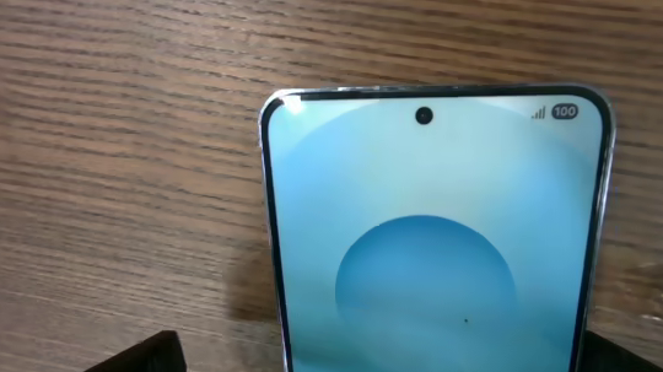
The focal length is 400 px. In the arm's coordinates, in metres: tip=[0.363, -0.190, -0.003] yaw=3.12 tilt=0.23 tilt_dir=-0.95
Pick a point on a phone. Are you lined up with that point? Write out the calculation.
Phone: at (430, 273)
Where the gripper would land: (376, 352)
Gap right in the image ≈ 0.012 m
Gap up in the image ≈ 0.021 m
Image right, in the arm's axes = (cos(yaw), sin(yaw)) = (cos(3.12), sin(3.12)) = (-1.000, 0.022)
Image up, in the arm's axes = (-sin(yaw), cos(yaw)) = (-0.022, -1.000)
Move = gap right * image right + gap up * image up = 0.012 * (-1.000, 0.022) + 0.021 * (-0.022, -1.000) = (-0.012, -0.021) m
New position = tip + move = (0.363, -0.190) + (-0.012, -0.021) = (0.351, -0.211) m
Length of the move = sqrt((-0.012)^2 + (-0.021)^2) = 0.024 m
Lined up (within 0.02 m)? 0.024 >= 0.02, so no
